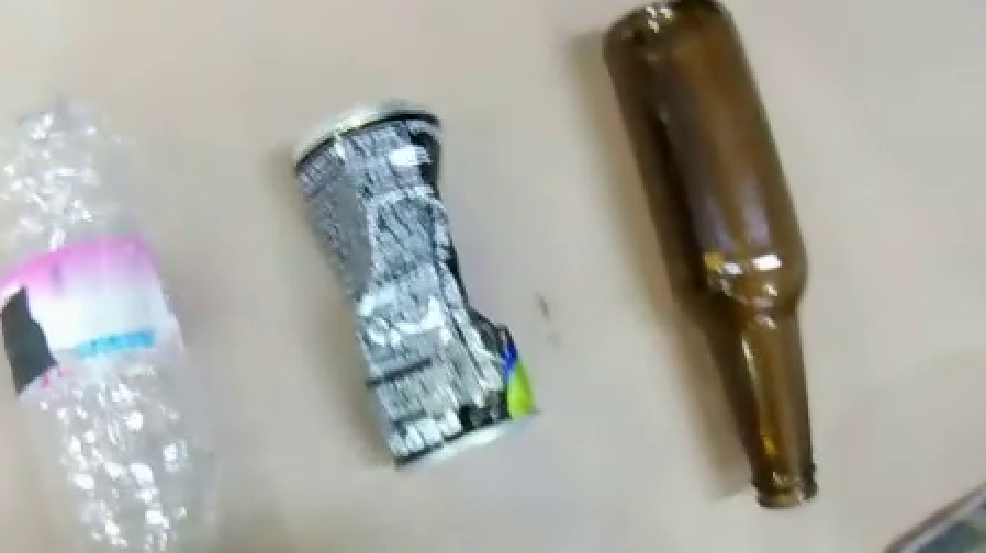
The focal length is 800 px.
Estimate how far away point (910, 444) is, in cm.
33.2
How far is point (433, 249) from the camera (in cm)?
24.0
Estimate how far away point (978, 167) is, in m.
0.346
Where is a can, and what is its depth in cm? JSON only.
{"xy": [446, 378], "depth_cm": 24.1}
